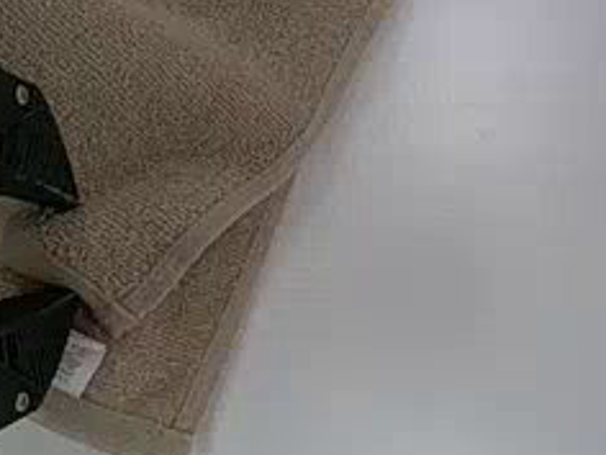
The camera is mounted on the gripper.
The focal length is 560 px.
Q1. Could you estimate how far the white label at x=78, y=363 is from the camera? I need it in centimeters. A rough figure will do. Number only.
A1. 19

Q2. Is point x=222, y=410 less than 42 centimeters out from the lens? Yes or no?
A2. Yes.

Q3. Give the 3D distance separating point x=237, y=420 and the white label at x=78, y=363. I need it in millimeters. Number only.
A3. 64

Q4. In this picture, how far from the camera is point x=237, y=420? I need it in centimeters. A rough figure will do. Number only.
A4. 21

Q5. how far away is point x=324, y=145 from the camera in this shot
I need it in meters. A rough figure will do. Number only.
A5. 0.26

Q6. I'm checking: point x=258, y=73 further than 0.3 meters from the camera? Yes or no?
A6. No.

